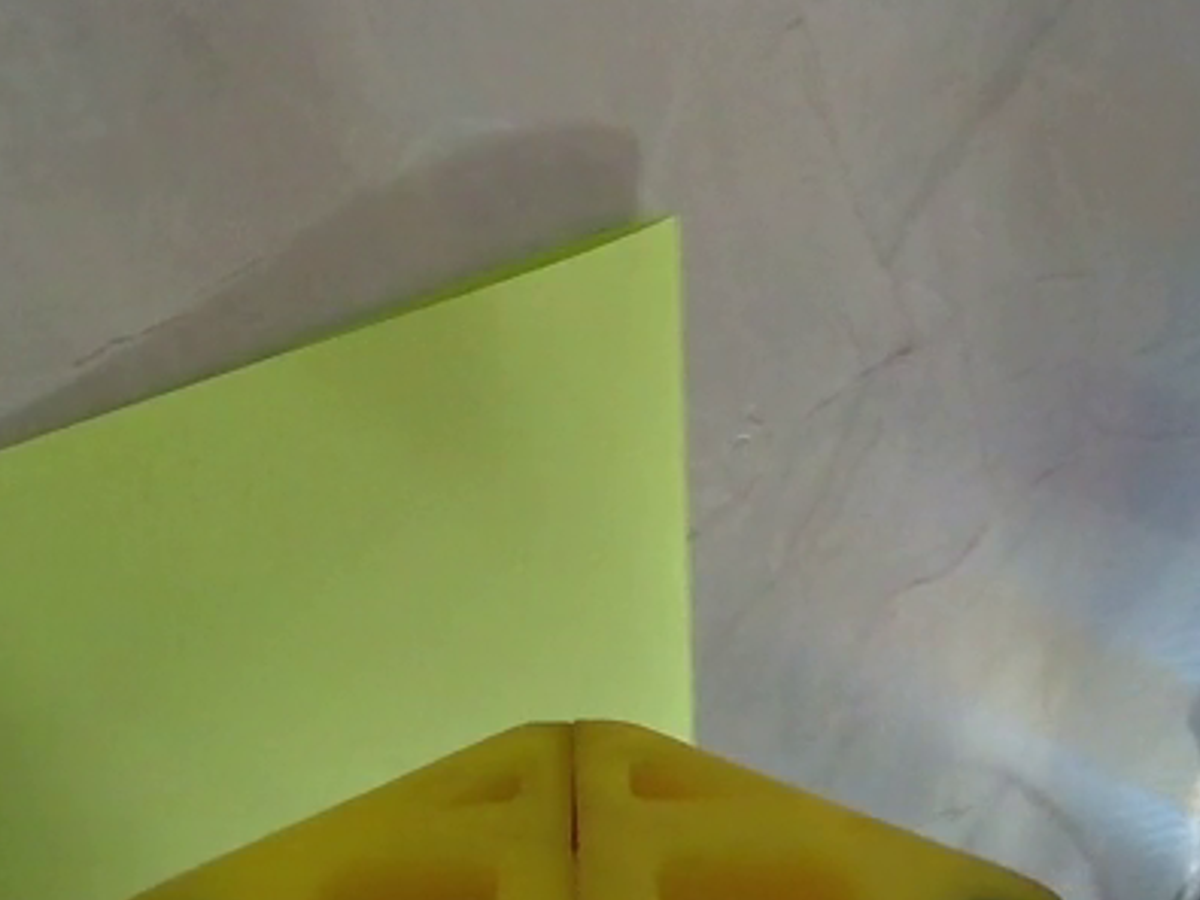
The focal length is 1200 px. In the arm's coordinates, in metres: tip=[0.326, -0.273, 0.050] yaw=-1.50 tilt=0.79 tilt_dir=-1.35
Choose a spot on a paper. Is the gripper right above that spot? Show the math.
Paper: pixel (217, 576)
Spot straight below the gripper: (347, 633)
Gap right in the picture: about -0.012 m
Gap up in the picture: about 0.012 m
Picture right, in the arm's axes = (cos(yaw), sin(yaw)) = (cos(-1.50), sin(-1.50)) = (0.071, -0.997)
Picture up, in the arm's axes = (-sin(yaw), cos(yaw)) = (0.997, 0.071)
Move = gap right * picture right + gap up * picture up = -0.012 * (0.071, -0.997) + 0.012 * (0.997, 0.071) = (0.011, 0.013) m
Target = tip + move = (0.326, -0.273) + (0.011, 0.013) = (0.337, -0.260) m
Distance to move = sqrt(0.011^2 + 0.013^2) = 0.017 m
Lined up (within 0.02 m)? 0.017 < 0.02, so yes
